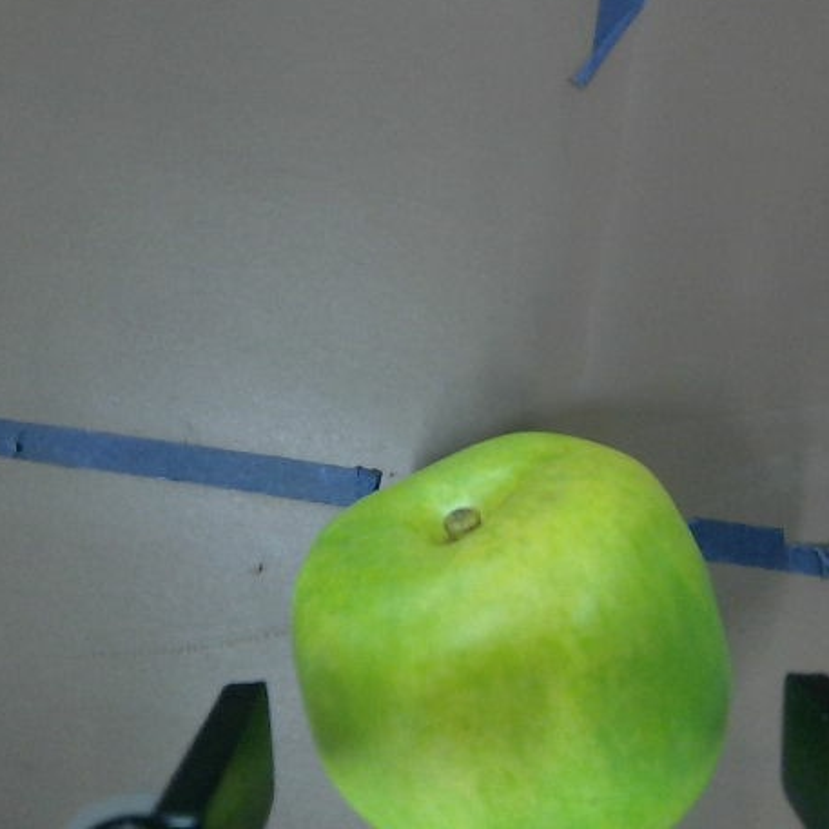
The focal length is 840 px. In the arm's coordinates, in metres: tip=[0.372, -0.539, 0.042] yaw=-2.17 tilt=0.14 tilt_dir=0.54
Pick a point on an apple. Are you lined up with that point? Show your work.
Apple: pixel (514, 657)
Going straight down, the gripper lands at: (521, 697)
Offset right in the picture ~ 0.001 m
Offset up in the picture ~ 0.020 m
Picture right, in the arm's axes = (cos(yaw), sin(yaw)) = (cos(-2.17), sin(-2.17)) = (-0.564, -0.826)
Picture up, in the arm's axes = (-sin(yaw), cos(yaw)) = (0.826, -0.564)
Move = offset right * picture right + offset up * picture up = 0.001 * (-0.564, -0.826) + 0.020 * (0.826, -0.564) = (0.016, -0.012) m
Target = tip + move = (0.372, -0.539) + (0.016, -0.012) = (0.388, -0.551) m
Distance to move = sqrt(0.016**2 + (-0.012)**2) = 0.02000 m
Lined up (within 0.02 m)? 0.02000 >= 0.02, so no
